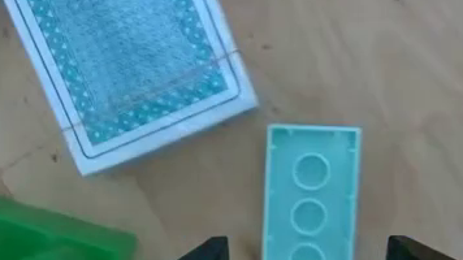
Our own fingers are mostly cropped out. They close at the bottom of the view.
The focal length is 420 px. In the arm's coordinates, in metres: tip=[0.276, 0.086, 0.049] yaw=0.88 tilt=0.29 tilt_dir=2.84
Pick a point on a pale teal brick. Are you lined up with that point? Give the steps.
Pale teal brick: at (311, 212)
Where the gripper would land: (307, 228)
Error right in the image ≈ 0.001 m
Error up in the image ≈ 0.006 m
Image right, in the arm's axes = (cos(yaw), sin(yaw)) = (cos(0.88), sin(0.88)) = (0.637, 0.771)
Image up, in the arm's axes = (-sin(yaw), cos(yaw)) = (-0.771, 0.637)
Move = error right * image right + error up * image up = 0.001 * (0.637, 0.771) + 0.006 * (-0.771, 0.637) = (-0.004, 0.005) m
Target = tip + move = (0.276, 0.086) + (-0.004, 0.005) = (0.272, 0.091) m
Length of the move = sqrt((-0.004)^2 + 0.005^2) = 0.006 m
Lined up (within 0.02 m)? 0.006 < 0.02, so yes
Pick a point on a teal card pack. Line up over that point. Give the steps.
Teal card pack: at (113, 40)
Where the gripper would land: (307, 228)
Error right in the image ≈ -0.064 m
Error up in the image ≈ 0.061 m
Image right, in the arm's axes = (cos(yaw), sin(yaw)) = (cos(0.88), sin(0.88)) = (0.637, 0.771)
Image up, in the arm's axes = (-sin(yaw), cos(yaw)) = (-0.771, 0.637)
Move = error right * image right + error up * image up = -0.064 * (0.637, 0.771) + 0.061 * (-0.771, 0.637) = (-0.088, -0.010) m
Target = tip + move = (0.276, 0.086) + (-0.088, -0.010) = (0.188, 0.076) m
Length of the move = sqrt((-0.088)^2 + (-0.010)^2) = 0.089 m
Lined up to begin with (within 0.02 m)? 0.089 >= 0.02, so no
